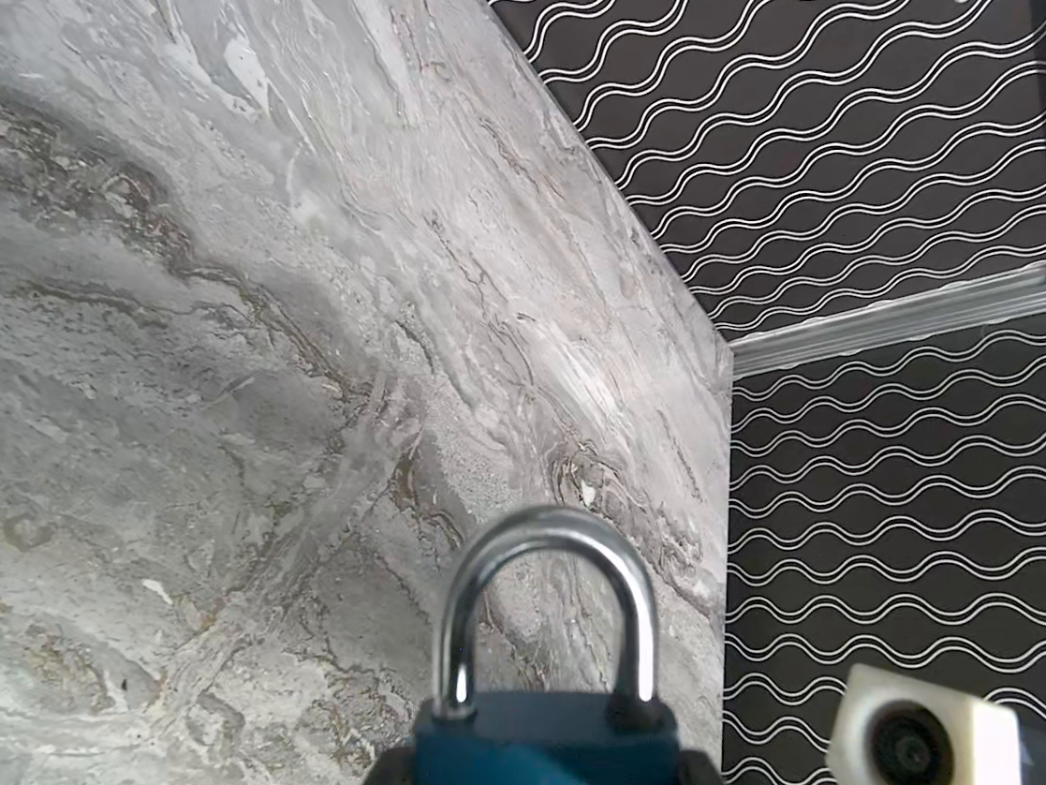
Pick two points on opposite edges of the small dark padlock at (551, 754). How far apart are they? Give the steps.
Actual span ≈ 3.4 cm
Opposite edges: (415, 752), (677, 757)
Span in pixels = sqrt((677 - 415)^2 + (757 - 752)^2) = 262 px
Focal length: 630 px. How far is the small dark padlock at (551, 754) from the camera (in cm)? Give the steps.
Depth = focal length * actual span / span in pixels = 630 * 3.4 / 262 = 8.2 cm
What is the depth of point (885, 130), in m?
0.601
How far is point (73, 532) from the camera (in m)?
0.241
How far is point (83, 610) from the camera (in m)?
0.241
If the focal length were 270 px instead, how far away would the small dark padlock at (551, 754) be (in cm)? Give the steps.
Depth = focal length * actual span / span in pixels = 270 * 3.4 / 262 = 3.5 cm
